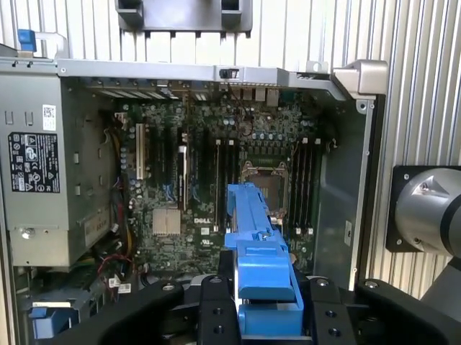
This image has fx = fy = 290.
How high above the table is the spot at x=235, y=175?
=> 0 mm
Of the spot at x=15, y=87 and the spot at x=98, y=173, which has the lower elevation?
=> the spot at x=98, y=173
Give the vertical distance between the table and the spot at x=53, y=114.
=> 152 mm
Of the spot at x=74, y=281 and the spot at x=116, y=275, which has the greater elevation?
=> the spot at x=74, y=281
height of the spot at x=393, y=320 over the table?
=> 367 mm
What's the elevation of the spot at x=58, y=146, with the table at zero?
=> 149 mm
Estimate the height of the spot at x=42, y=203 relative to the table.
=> 142 mm
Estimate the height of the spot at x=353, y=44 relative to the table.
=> 0 mm
